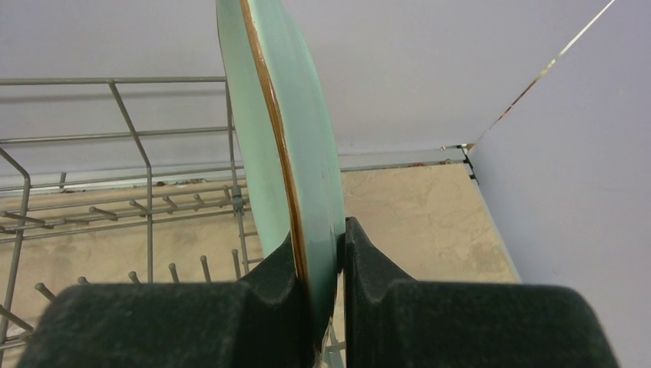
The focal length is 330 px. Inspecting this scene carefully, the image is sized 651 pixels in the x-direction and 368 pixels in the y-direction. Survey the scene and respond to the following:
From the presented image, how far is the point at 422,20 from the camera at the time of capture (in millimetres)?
309

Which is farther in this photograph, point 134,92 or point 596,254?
point 596,254

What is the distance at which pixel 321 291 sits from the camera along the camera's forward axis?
0.098 m

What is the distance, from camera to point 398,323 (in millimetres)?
33

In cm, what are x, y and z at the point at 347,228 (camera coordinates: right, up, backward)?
(0.6, -1.4, -12.5)

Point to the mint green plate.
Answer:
(280, 138)

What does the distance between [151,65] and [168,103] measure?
0.141 feet

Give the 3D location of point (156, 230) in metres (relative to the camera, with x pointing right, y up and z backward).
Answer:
(-0.194, -0.045, -0.369)

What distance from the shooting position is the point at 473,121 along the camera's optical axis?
493 millimetres

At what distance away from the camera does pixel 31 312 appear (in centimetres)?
30.6

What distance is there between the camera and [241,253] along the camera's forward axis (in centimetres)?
37.6

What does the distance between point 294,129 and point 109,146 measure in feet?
1.110

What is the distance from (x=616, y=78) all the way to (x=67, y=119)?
0.541m

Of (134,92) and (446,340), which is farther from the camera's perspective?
(134,92)

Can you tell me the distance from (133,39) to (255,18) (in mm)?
233

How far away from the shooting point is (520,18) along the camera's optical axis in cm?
33.0

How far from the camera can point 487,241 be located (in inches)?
18.14
